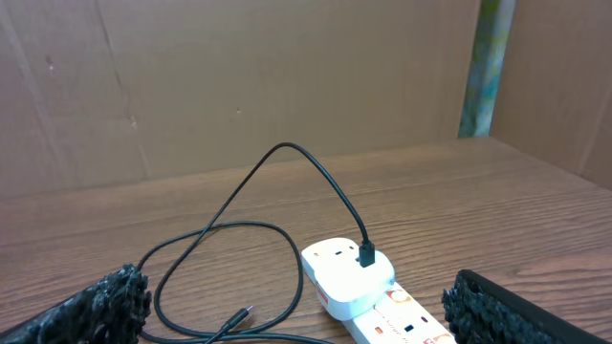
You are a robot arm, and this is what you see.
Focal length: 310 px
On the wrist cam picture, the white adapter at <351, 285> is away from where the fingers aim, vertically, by 123mm down.
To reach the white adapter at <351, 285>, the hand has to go right.
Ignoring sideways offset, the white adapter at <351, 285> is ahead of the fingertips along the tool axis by 124mm.
